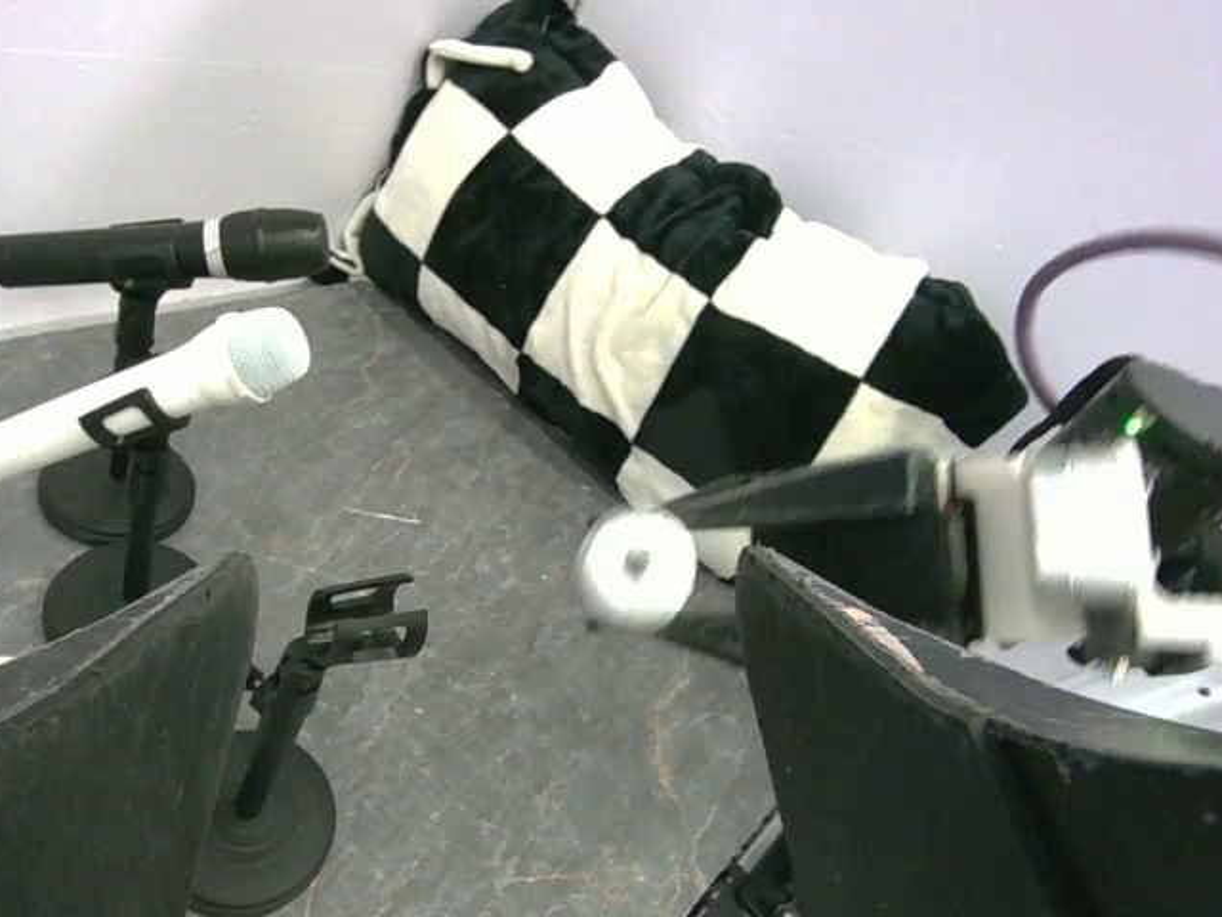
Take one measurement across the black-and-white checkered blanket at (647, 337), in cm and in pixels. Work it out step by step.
Physical span ≈ 30.5 cm
Edge pixels: (575, 440), (764, 174)
Span in the image = √((764 - 575)² + (440 - 174)²) = 326 px
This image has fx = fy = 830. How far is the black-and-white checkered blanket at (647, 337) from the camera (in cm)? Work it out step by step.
Distance = focal length × physical span / span in the image = 830 × 30.5 / 326 = 77.7 cm
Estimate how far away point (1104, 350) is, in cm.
68.6
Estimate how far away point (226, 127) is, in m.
0.765
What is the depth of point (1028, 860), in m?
0.066
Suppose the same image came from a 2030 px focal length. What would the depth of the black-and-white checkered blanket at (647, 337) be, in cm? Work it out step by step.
Distance = focal length × physical span / span in the image = 2030 × 30.5 / 326 = 189.9 cm
